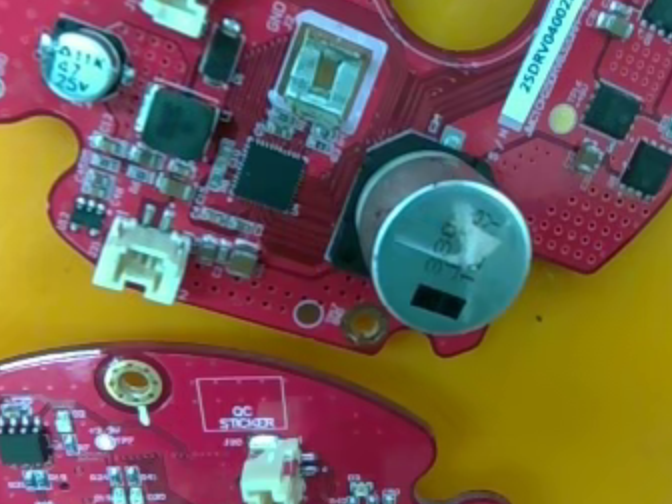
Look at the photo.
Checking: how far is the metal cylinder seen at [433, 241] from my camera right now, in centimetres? 7.5
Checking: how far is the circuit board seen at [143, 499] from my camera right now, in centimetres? 9.6
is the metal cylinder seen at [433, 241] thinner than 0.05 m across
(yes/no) yes
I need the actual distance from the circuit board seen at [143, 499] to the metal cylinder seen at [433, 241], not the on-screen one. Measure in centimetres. 5.2
